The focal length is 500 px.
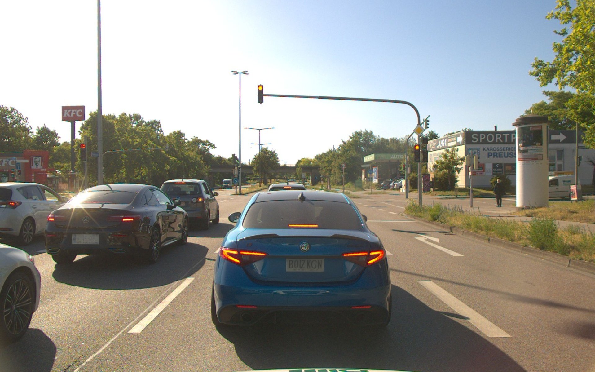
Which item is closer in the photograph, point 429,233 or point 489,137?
point 429,233

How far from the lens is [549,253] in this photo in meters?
10.8

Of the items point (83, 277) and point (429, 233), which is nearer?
point (83, 277)

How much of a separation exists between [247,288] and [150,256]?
516 centimetres

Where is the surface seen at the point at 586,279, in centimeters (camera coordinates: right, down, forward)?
(485, 156, 854)

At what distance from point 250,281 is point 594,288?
19.3 feet

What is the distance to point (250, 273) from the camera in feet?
15.0

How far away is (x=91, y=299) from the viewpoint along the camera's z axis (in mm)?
6647

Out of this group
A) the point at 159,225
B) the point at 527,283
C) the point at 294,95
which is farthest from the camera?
the point at 294,95

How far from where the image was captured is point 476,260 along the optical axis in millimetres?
10423

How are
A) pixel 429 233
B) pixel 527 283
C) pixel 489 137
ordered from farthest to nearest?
1. pixel 489 137
2. pixel 429 233
3. pixel 527 283

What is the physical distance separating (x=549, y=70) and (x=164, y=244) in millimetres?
21725

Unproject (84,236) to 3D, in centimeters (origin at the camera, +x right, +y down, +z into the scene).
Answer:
(-370, 87, 849)

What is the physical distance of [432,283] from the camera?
7.88 metres

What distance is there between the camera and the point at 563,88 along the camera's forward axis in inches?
574

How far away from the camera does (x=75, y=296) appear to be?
6728 millimetres

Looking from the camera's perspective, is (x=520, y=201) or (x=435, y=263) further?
(x=520, y=201)

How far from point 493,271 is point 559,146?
53326 mm

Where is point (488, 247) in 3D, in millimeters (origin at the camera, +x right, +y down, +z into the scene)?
(4741, 1558, 12761)

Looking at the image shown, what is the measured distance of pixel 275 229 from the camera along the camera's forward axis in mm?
4714

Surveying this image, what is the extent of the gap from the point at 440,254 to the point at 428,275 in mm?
2997

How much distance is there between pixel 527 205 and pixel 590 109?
244 inches

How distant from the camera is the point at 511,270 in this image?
9.27 meters
